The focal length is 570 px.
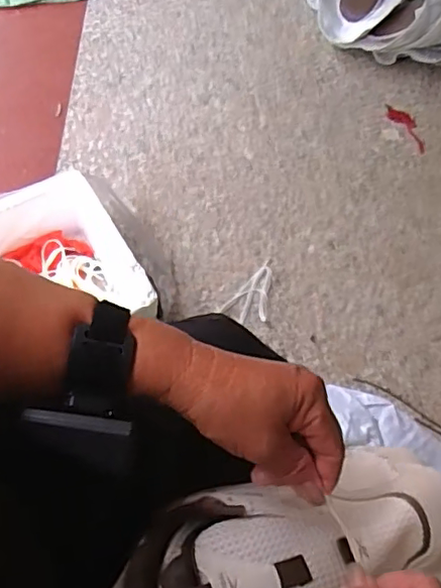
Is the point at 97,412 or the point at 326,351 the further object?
the point at 326,351

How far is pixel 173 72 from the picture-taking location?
3.781ft

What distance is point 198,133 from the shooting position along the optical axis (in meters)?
1.100

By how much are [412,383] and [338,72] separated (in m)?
0.639

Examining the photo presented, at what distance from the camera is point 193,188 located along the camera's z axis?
1.032 metres

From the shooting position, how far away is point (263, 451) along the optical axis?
34.6 centimetres

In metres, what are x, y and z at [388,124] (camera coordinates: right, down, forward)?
(0.315, -0.328, 1.144)

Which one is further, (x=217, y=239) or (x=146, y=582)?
(x=217, y=239)

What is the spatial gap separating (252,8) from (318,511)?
1144 millimetres

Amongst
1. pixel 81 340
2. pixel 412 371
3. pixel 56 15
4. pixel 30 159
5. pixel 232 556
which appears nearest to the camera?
pixel 81 340

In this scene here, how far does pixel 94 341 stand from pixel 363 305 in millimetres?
717

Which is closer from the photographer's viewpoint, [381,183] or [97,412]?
[97,412]

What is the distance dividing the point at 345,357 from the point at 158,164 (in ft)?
1.557

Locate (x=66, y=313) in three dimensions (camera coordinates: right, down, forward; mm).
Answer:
(-90, 11, 323)

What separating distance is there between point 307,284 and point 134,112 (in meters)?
0.475

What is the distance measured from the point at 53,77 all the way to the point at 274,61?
457 millimetres

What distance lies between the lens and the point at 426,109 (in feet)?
3.846

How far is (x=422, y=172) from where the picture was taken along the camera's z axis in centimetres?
110.0

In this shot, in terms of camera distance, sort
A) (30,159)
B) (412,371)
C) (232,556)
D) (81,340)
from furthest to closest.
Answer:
(30,159), (412,371), (232,556), (81,340)

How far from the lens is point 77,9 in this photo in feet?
3.985

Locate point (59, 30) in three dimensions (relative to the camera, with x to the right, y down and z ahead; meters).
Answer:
(-0.345, -0.563, 1.162)

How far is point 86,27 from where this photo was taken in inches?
46.27

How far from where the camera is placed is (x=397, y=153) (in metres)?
1.115
